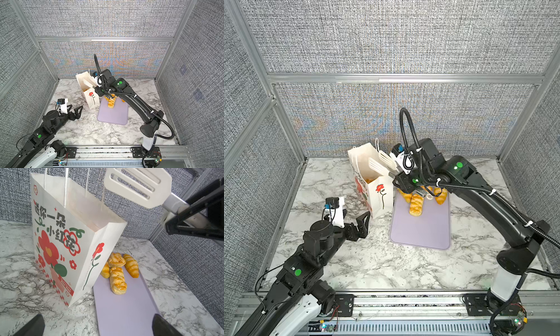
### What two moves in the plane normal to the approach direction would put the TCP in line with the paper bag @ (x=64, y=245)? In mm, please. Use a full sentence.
To aim the arm at the paper bag @ (x=64, y=245), jog it 66 mm left and 4 mm up.

